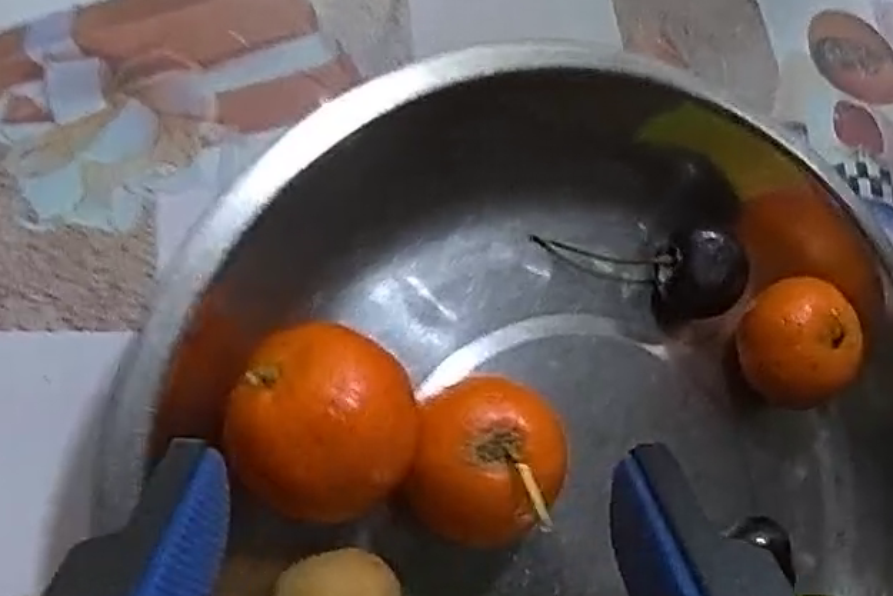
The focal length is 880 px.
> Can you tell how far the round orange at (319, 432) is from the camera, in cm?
16.2 cm.
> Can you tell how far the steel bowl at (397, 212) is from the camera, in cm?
20.8 cm.
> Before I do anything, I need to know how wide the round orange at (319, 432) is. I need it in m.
0.037 m.
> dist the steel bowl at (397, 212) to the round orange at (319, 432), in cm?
6.4 cm.
